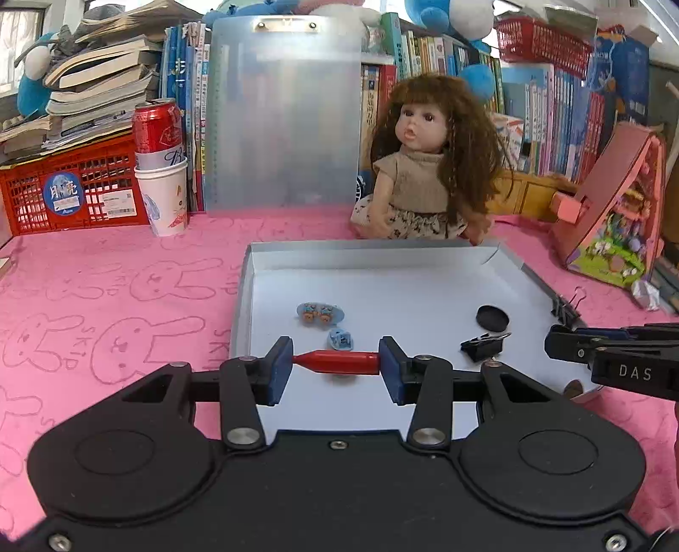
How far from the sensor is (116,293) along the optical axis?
0.901 feet

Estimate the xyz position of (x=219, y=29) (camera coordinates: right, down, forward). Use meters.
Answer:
(-0.174, -0.347, 0.341)

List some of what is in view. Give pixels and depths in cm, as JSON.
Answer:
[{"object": "red crate", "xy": [72, 191], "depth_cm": 37.8}, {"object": "tray", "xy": [242, 306], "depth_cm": 24.1}, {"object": "counter", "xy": [106, 306], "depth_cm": 25.6}]

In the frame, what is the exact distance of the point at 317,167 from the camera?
0.453 metres

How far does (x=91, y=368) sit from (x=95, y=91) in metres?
0.387

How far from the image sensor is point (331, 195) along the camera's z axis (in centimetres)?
46.8

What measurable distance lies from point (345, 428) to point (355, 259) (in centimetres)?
19.0

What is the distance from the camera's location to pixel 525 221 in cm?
50.7

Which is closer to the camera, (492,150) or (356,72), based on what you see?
(492,150)

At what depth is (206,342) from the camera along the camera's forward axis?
237 mm

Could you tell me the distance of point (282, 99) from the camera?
40.8cm

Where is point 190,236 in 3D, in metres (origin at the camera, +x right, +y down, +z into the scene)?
(-0.200, -0.043, 0.395)

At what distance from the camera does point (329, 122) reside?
428 millimetres

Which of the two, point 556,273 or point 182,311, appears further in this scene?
point 556,273

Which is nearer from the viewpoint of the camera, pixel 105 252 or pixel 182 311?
pixel 182 311

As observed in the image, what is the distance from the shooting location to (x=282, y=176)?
0.450 meters

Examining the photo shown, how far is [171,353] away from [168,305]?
0.065 m

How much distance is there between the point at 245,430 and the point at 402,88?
0.389m
